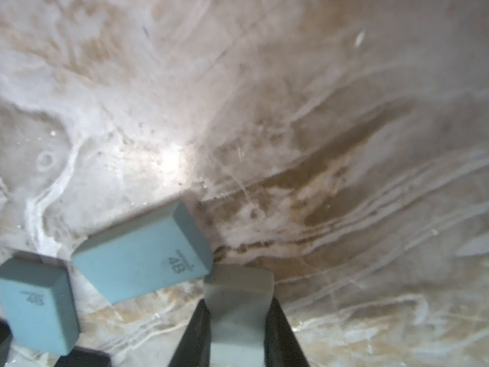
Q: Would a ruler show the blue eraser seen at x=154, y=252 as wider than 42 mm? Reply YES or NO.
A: NO
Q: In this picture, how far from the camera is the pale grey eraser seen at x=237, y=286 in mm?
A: about 82 mm
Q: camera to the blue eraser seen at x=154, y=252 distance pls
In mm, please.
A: about 77 mm
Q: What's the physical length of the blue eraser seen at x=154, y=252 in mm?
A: about 45 mm
